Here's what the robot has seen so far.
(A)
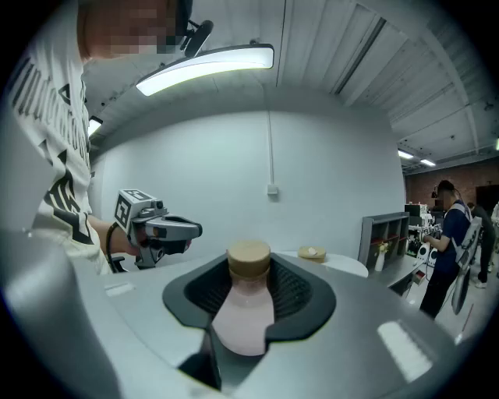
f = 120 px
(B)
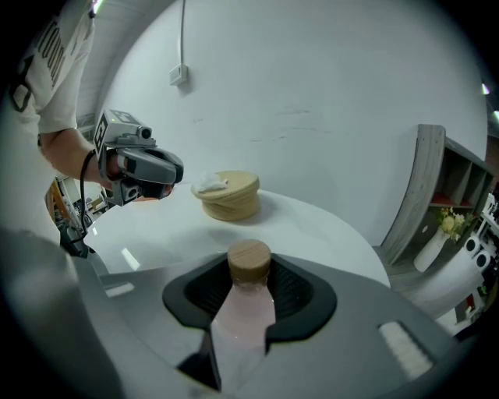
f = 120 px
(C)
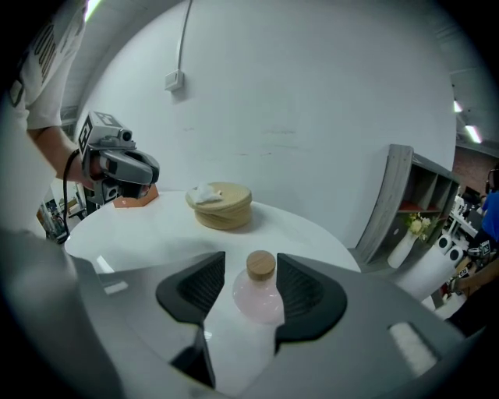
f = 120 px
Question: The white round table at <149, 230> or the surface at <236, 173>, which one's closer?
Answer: white round table at <149, 230>

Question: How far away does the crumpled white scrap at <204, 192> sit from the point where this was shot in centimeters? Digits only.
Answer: 29.1

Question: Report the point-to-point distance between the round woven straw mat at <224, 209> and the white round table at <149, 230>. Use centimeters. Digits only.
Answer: 29.9

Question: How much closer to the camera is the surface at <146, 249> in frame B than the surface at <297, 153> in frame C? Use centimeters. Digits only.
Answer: 21.7

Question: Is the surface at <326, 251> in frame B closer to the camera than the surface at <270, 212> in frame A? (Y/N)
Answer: Y

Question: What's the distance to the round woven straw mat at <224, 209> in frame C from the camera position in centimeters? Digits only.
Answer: 27.4

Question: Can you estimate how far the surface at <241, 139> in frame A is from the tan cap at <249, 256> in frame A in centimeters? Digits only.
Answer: 124.1

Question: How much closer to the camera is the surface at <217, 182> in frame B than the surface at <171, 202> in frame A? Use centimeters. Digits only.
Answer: 91.6

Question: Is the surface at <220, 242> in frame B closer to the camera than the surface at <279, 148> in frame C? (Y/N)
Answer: Y

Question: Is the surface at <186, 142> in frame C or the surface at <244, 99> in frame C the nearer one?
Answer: surface at <244, 99> in frame C

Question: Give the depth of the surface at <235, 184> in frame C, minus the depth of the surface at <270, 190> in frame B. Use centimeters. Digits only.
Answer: -12.0

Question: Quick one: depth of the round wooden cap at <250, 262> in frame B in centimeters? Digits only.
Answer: 8.3

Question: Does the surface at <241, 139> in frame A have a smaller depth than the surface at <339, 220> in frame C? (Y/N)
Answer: N

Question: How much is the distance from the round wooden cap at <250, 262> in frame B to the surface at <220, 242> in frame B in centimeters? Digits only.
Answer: 18.2

